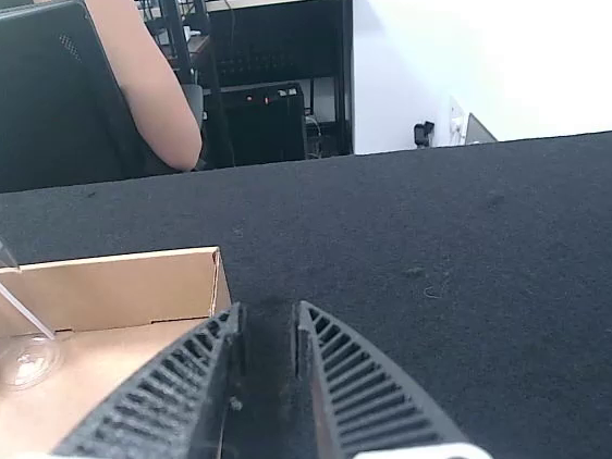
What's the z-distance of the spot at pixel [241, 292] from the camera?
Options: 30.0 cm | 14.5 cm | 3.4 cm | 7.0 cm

30.0 cm

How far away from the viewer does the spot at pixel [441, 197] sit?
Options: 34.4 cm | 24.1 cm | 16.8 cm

34.4 cm

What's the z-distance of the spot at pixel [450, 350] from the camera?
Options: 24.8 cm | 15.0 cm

24.8 cm

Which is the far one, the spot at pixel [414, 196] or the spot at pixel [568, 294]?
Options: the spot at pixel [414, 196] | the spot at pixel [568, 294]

the spot at pixel [414, 196]

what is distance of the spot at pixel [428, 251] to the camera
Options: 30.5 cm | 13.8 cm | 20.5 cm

30.5 cm

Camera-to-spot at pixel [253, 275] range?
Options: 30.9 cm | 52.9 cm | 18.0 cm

30.9 cm

